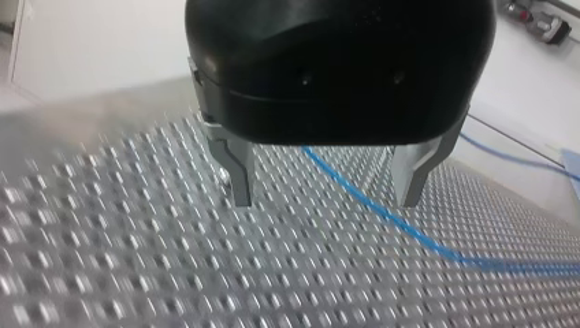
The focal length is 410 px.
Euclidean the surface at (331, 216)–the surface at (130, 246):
17.5cm
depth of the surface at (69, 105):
30.4cm
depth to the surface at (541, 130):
129.8cm
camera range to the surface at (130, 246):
21.9cm
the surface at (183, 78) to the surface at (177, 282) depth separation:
24.3cm
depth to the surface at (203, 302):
21.0cm
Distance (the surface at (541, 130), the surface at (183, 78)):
122.4cm
